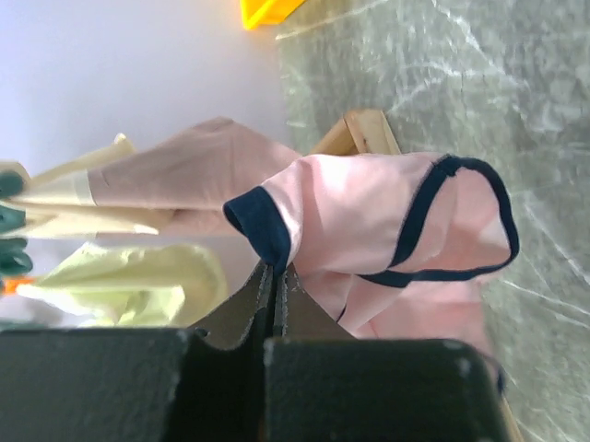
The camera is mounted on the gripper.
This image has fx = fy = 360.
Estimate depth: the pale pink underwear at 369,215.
156 mm
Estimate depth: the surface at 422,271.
186 mm
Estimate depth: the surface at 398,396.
30 mm
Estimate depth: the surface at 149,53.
539 mm
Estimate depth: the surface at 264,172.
277 mm
